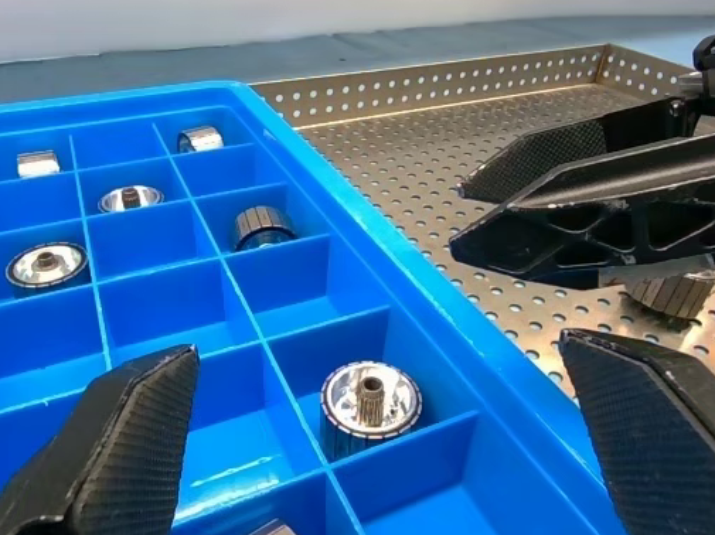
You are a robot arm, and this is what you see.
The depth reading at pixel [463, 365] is 178 millimeters.
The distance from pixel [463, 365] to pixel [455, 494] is 46 millimeters.
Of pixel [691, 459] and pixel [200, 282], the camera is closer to pixel [691, 459].
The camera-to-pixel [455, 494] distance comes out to 186 millimeters.
